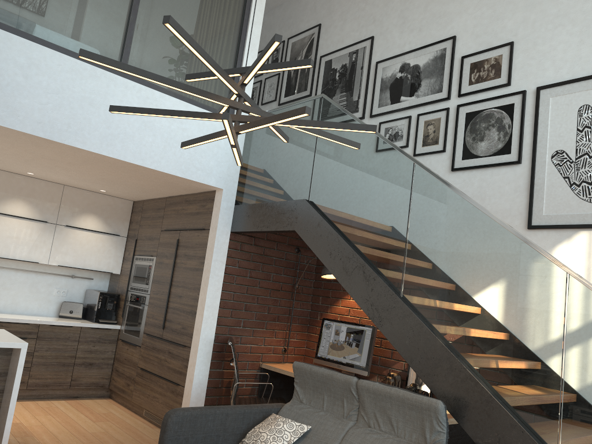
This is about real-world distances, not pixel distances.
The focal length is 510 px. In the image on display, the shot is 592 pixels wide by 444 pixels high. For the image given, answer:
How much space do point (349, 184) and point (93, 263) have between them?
3.72 meters

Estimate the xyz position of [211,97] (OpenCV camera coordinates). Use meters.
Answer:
(-0.32, -0.47, 1.95)

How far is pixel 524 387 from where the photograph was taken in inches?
108

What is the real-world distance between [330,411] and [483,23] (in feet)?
12.1

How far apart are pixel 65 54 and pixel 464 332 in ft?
11.9

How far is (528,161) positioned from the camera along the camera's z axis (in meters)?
4.18

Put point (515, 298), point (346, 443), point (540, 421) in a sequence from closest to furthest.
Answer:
point (540, 421) → point (515, 298) → point (346, 443)

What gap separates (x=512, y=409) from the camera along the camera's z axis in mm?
2756

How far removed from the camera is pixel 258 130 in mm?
5121

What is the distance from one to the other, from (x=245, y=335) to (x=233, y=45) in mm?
2928

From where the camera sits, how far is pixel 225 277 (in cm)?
501

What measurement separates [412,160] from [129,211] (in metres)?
4.18

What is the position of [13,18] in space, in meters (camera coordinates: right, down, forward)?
(-2.14, -1.54, 3.87)

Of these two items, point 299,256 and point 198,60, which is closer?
point 198,60

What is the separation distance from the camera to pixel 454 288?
315 centimetres

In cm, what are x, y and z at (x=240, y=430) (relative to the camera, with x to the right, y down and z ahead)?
(-38, 143, 351)

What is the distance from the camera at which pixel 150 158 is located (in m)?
4.52

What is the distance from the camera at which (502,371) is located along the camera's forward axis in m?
2.84

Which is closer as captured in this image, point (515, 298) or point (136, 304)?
point (515, 298)

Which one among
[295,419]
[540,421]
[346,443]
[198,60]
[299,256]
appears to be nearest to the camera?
[540,421]

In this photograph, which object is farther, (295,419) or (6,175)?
(6,175)

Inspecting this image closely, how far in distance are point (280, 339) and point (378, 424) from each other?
2353mm

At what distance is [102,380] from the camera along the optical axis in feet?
19.7
